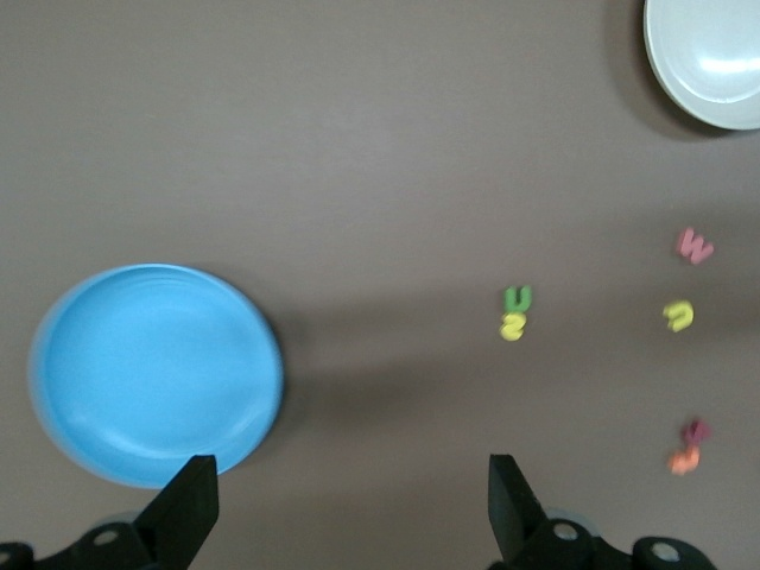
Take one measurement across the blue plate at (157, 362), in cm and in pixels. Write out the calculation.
True size ≈ 19.9 cm
Opposite edges: (156, 265), (156, 487)
Size in pixels = 487 − 265 = 222 px
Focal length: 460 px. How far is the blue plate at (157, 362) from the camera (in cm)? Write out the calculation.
Depth = focal length × true size ÷ size in pixels = 460 × 19.9 ÷ 222 = 41.2 cm
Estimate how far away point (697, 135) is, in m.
0.433
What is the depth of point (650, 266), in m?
0.447
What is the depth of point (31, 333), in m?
0.395
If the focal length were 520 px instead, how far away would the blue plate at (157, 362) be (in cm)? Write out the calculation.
Depth = focal length × true size ÷ size in pixels = 520 × 19.9 ÷ 222 = 46.6 cm
